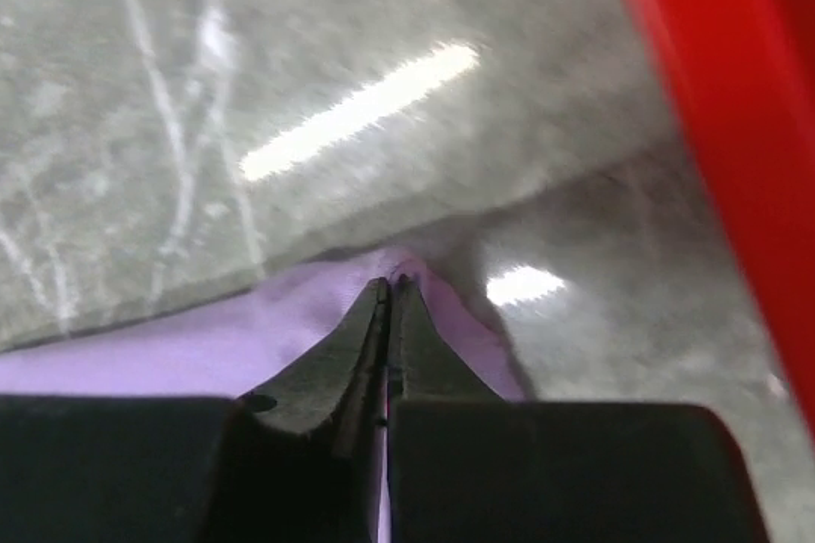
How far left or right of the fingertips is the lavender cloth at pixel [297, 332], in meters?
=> left 0.034m
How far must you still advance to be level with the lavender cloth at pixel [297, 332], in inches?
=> ~0.7in
